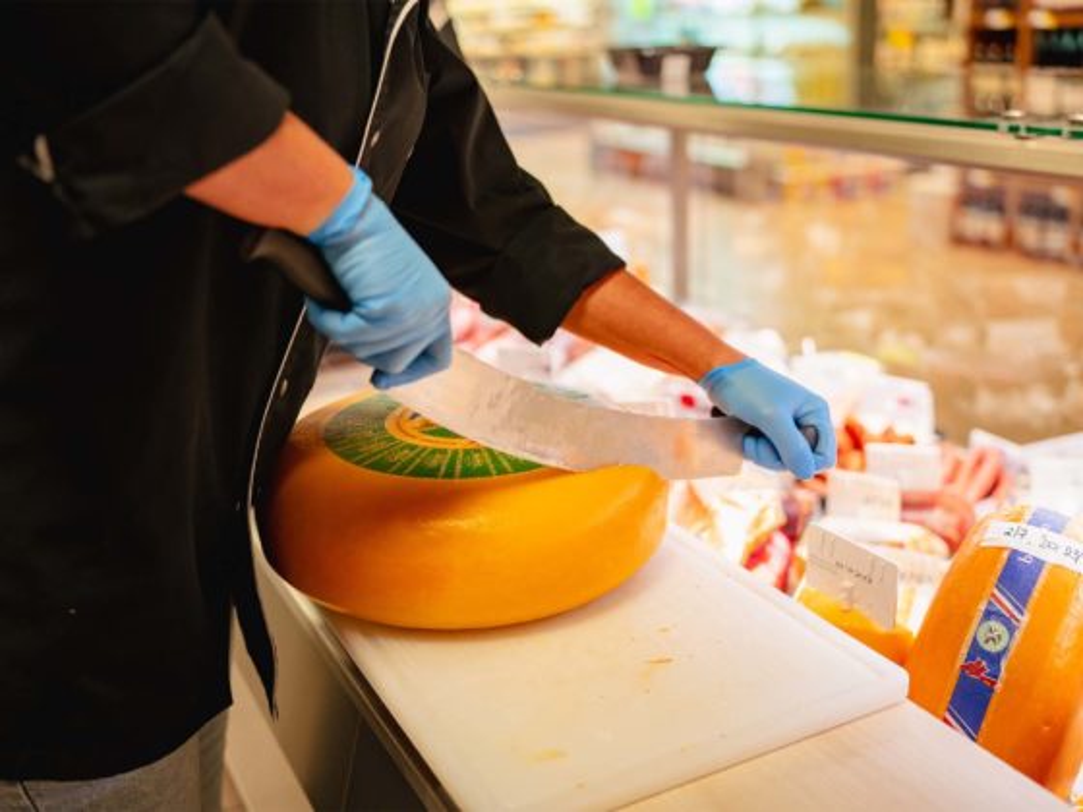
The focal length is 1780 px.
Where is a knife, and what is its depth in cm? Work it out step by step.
Location: (530, 405)
Edges: (244, 254), (813, 443)
Size in pixels = sqrt((813 - 244)^2 + (443 - 254)^2) = 600 px
Real size: about 54.8 cm
Depth = focal length * real size / size in pixels = 1780 * 54.8 / 600 = 162.6 cm
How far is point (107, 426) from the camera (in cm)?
141.7
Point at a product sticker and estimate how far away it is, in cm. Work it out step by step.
Location: (1000, 617)
Edges: (960, 731), (1041, 509)
Size in pixels = sqrt((1041 - 960)^2 + (731 - 509)^2) = 236 px
Real size: about 21.3 cm
Depth = focal length * real size / size in pixels = 1780 * 21.3 / 236 = 160.7 cm
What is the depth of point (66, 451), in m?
1.41
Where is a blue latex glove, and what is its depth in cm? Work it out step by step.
Location: (383, 292)
Edges: (354, 169), (416, 379)
Size in pixels = sqrt((416 - 354)^2 + (379 - 169)^2) = 219 px
Real size: about 17.4 cm
Depth = focal length * real size / size in pixels = 1780 * 17.4 / 219 = 141.4 cm
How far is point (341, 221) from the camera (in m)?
1.36
